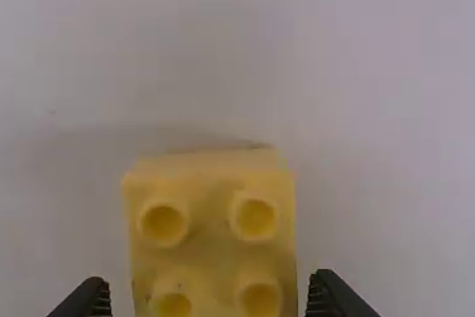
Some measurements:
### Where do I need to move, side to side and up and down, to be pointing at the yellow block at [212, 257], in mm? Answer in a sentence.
You'd go 0 millimetres to the right and 13 millimetres up.

